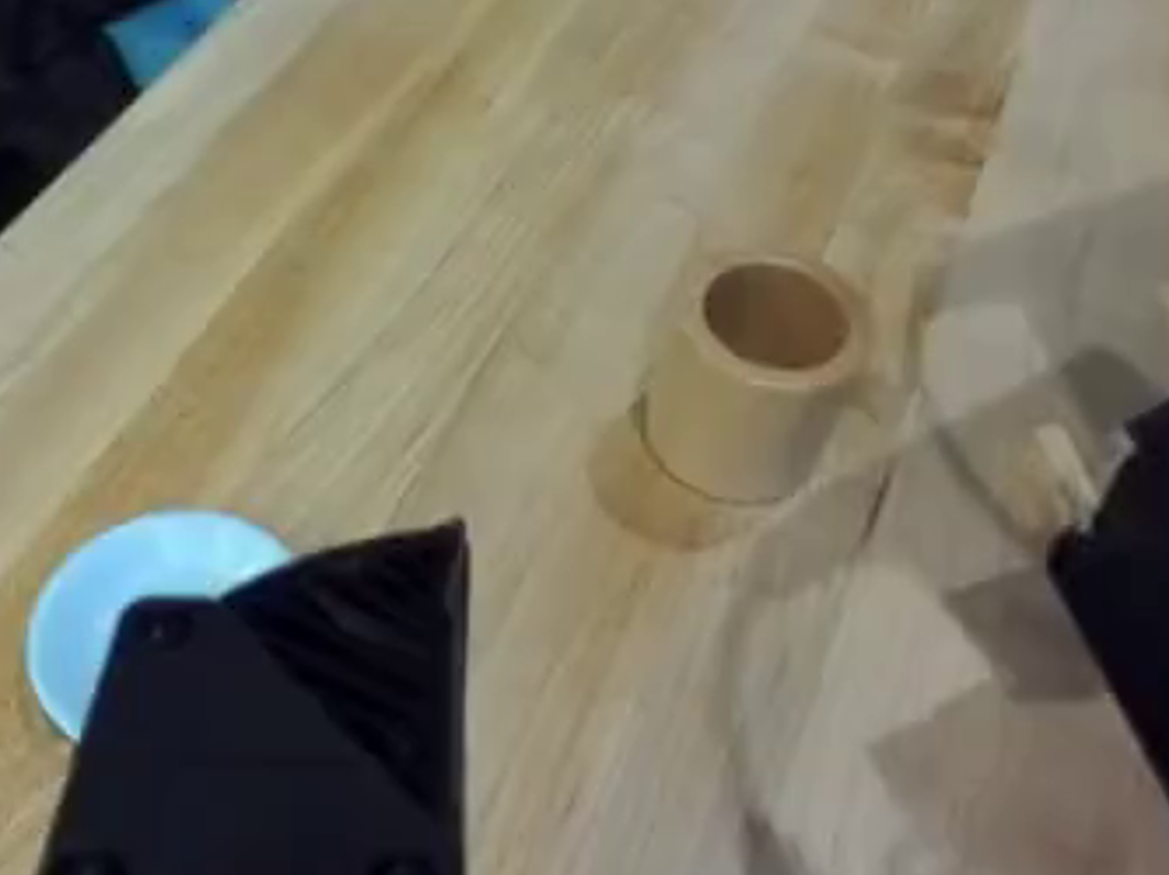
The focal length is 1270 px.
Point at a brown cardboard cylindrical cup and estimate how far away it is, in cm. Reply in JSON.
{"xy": [754, 372], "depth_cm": 36.7}
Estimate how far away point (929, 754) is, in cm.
36.2
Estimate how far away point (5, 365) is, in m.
0.423
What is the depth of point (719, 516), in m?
0.406
